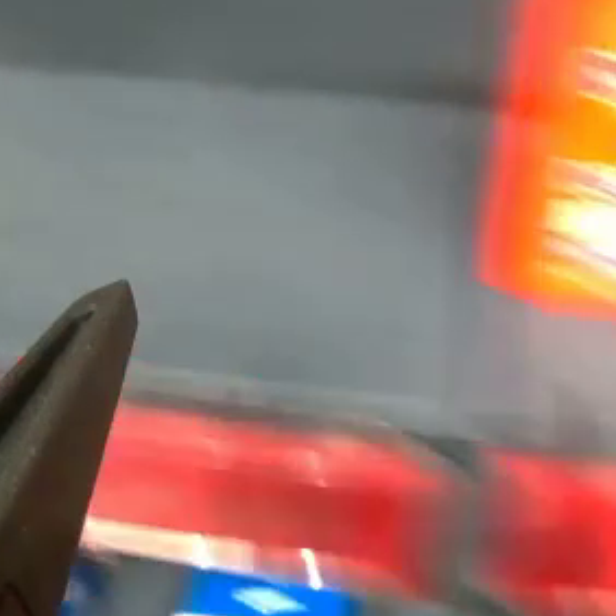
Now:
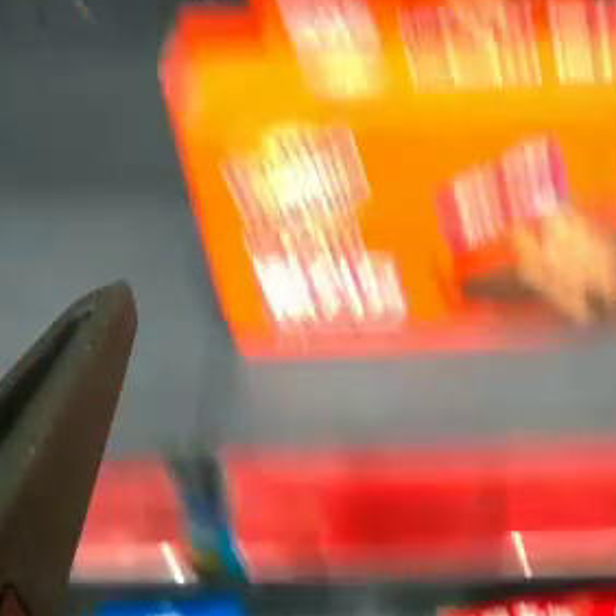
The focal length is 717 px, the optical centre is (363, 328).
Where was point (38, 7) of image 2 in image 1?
out of view
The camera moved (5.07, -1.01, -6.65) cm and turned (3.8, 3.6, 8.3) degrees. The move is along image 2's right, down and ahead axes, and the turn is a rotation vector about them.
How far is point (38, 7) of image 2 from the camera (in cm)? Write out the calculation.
Match in image 1: out of view, so can't triangulate
Estimated depth ≈ 41.7 cm
